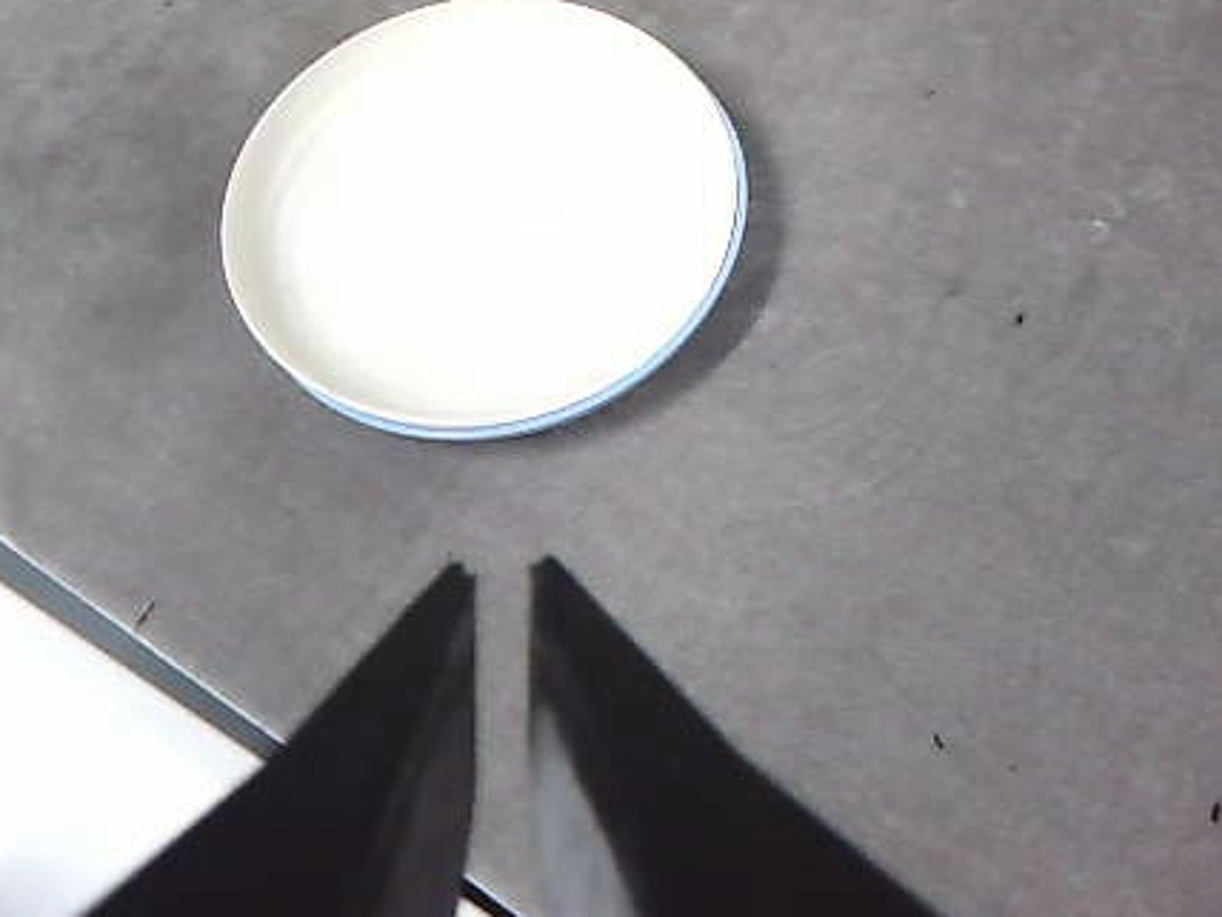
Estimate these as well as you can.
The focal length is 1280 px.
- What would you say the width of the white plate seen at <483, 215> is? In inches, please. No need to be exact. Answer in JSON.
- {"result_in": 8}
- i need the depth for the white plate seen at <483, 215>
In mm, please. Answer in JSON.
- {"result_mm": 518}
